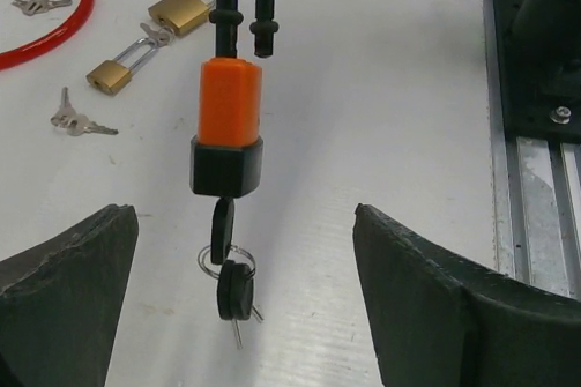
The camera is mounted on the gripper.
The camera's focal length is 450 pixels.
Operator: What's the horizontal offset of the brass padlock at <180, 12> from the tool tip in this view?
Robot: Left 6.2 centimetres.
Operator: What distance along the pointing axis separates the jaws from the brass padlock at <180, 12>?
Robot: 29.9 centimetres.
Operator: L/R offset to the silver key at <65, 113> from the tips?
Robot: Left 15.1 centimetres.
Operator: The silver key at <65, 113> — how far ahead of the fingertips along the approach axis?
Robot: 19.0 centimetres.
